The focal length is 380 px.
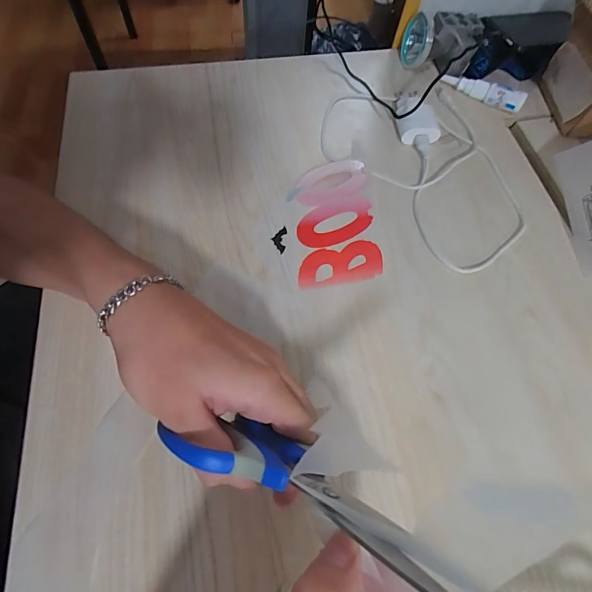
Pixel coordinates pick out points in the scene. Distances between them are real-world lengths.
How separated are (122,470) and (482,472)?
0.873ft

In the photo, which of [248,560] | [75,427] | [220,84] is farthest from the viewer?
[220,84]

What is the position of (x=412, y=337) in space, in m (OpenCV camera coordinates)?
(0.102, 0.035, 0.334)

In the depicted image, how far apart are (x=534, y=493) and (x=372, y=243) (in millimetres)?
232

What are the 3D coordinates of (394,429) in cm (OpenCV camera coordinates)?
(7.7, 10.3, 30.5)

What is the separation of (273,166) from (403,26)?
0.943 ft

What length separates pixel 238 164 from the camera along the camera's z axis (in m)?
0.385

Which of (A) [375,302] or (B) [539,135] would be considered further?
(B) [539,135]

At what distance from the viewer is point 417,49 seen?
1.515ft

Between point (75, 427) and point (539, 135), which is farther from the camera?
point (539, 135)

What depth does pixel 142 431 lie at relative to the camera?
290 millimetres

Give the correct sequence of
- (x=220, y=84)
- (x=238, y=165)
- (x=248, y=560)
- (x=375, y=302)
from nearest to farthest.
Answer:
1. (x=248, y=560)
2. (x=375, y=302)
3. (x=238, y=165)
4. (x=220, y=84)

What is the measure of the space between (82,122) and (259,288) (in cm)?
29.5

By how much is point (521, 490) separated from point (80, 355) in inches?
13.82

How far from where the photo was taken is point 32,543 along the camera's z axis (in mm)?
262

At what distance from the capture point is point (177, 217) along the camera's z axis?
1.183ft

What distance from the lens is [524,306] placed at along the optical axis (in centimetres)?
35.2

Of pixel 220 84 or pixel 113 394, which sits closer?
pixel 113 394

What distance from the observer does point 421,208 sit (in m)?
0.385

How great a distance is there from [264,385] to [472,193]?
0.317m

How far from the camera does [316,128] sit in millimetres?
410

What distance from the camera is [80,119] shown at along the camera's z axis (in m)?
0.414

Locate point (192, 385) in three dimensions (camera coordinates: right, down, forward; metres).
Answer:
(-0.054, 0.046, 0.198)
